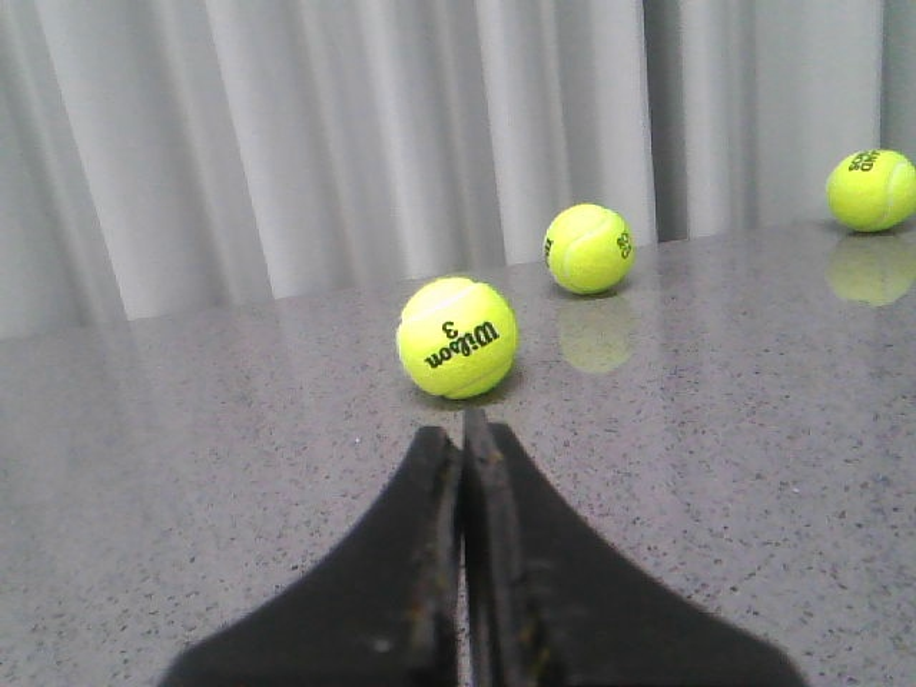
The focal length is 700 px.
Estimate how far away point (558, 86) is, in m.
0.649
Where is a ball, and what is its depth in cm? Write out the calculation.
Location: (455, 329)
Edges: (400, 322), (515, 354)
Size in pixels = sqrt((515 - 400)**2 + (354 - 322)**2) = 119 px
True size ~ 6.5 cm
Depth = focal length * true size / size in pixels = 700 * 6.5 / 119 = 38.2 cm
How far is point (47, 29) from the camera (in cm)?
58.7
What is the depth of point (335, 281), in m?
0.693
